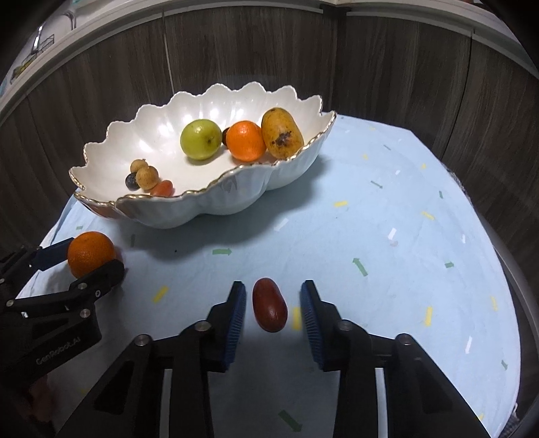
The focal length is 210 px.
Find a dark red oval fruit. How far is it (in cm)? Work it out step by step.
Pixel: (269, 305)
Opposite edges: (253, 310), (284, 300)
Apparent size = √((284 − 253)² + (310 − 300)²) = 33 px
Real size ≈ 1.9 cm
Distance from the camera = focal length × real size / apparent size = 210 × 1.9 / 33 = 12.1 cm
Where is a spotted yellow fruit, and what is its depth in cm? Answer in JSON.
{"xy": [281, 132], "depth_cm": 17.3}
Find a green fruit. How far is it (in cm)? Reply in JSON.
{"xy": [200, 139], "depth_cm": 19.5}
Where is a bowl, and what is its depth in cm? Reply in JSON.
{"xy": [202, 209], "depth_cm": 12.4}
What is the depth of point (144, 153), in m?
0.235
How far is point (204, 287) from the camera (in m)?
0.133
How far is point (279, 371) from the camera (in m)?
0.097
